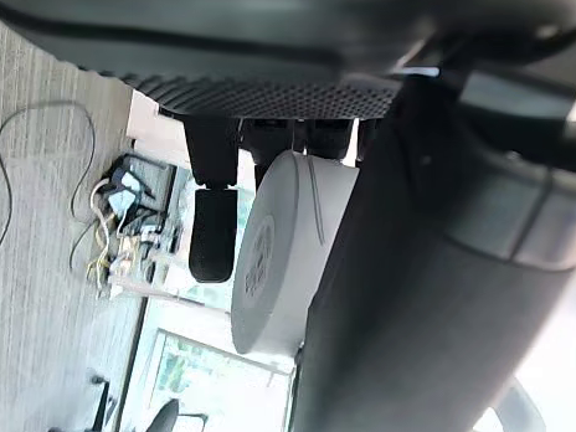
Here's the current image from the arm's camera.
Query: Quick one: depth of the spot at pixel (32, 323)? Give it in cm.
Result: Depth: 137 cm.
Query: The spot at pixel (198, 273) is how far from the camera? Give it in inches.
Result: Its depth is about 5 in.
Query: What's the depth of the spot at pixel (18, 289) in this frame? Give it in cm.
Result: I'd say 124 cm.
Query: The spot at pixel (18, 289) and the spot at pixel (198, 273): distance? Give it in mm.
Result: They're about 1412 mm apart.
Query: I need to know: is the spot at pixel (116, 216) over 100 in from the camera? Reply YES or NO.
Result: NO
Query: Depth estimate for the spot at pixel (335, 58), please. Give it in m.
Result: 0.05 m.
